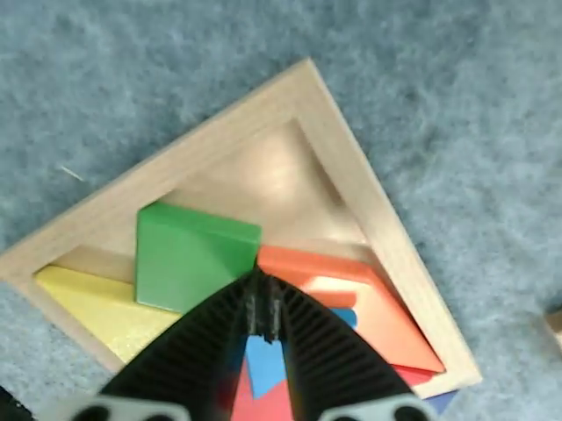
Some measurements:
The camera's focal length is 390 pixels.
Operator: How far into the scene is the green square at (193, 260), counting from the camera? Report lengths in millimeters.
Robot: 118 mm
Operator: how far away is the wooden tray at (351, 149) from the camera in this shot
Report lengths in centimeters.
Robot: 10.0 cm
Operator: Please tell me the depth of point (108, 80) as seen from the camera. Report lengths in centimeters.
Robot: 10.3 cm
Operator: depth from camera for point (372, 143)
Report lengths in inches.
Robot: 4.2 in
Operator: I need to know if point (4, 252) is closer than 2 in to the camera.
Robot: No
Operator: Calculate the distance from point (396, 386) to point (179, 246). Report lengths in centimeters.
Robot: 6.9 cm
